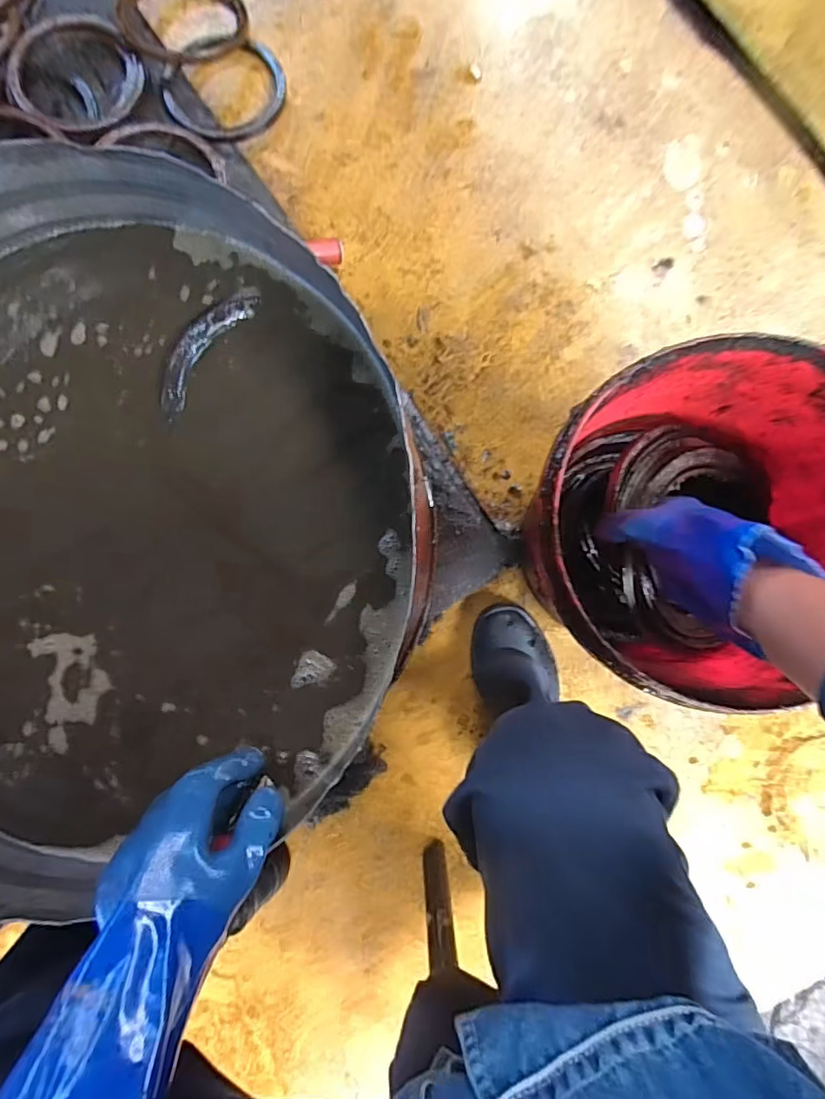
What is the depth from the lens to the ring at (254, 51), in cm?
87.6
